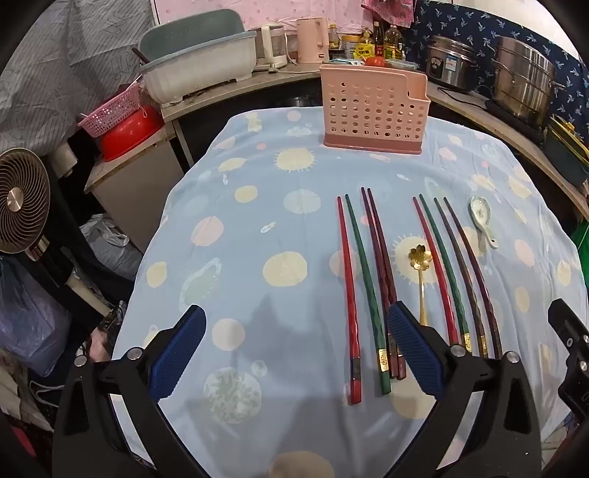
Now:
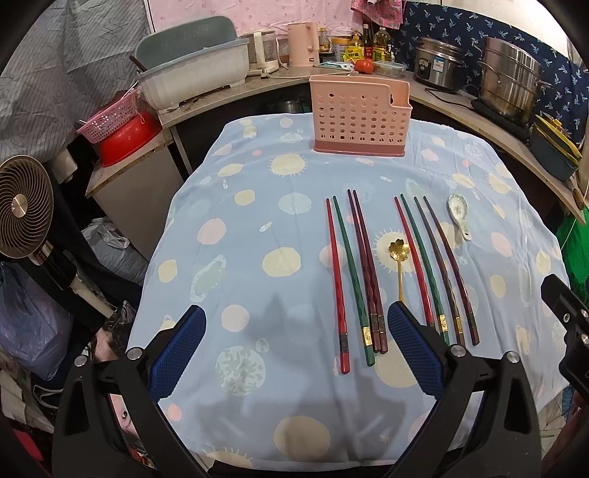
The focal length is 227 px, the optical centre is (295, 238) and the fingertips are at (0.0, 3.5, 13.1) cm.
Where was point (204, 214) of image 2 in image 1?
[200, 212]
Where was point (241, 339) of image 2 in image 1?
[234, 359]
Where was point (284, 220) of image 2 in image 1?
[290, 220]
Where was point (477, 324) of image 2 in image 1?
[502, 343]
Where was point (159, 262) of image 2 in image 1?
[148, 264]
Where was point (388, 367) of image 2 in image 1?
[405, 396]
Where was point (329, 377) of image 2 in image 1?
[336, 407]
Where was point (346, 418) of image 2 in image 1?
[355, 455]
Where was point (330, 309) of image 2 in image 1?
[341, 327]
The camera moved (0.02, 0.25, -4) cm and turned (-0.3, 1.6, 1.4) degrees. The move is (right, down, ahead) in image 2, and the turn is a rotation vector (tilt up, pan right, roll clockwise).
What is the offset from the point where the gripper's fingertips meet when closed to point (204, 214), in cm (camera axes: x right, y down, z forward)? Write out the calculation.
Match in image 1: (200, 212)
Lens distortion: small
Without the rotation = (200, 212) rotated by (0.3, -1.6, -1.4) degrees = (192, 213)
Parallax in x = 192 - 204 = -12 px
Pixels from centre = 192 - 295 = -103 px
Depth = (focal length * move right - pixels from centre * move ahead) / parallax = (227 * 0.02 - (-103) * (-4)) / (-12) = (4.54 - 412) / (-12) = -407.46 / (-12) = 34.0 cm
Right of the camera ≈ -14.5 cm
Down from the camera ≈ -3.8 cm
Offset = (right, down, depth) - fingertips = (-14.5, -3.8, 34.0) - (0.0, 3.5, 13.1) = (-14.5, -7.3, 20.9) cm
Between the fingers? no
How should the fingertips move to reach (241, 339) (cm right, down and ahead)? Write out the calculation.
Match in image 1: (234, 359)
Lens distortion: too large to triangulate
Depth ≈ 21.1 cm
Right of the camera ≈ -5.5 cm
Down from the camera ≈ 10.3 cm
Offset = (right, down, depth) - fingertips = (-5.5, 10.3, 21.1) - (0.0, 3.5, 13.1) = (-5.5, 6.8, 8.0) cm
Between the fingers? no
